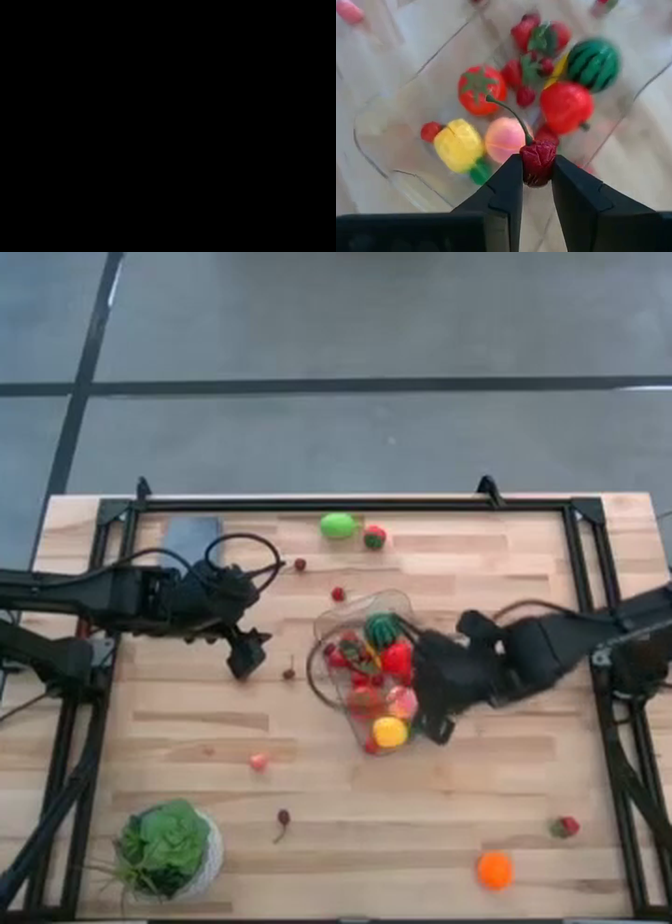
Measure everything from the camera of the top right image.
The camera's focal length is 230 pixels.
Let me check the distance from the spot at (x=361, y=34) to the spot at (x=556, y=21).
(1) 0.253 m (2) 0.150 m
1
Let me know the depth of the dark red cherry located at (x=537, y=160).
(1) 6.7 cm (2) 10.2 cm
2
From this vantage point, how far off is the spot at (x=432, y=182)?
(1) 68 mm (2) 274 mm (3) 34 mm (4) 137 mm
2
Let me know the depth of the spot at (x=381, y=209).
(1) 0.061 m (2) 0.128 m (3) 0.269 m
3
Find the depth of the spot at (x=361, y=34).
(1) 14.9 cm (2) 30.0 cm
2
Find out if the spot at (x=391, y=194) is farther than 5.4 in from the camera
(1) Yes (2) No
1
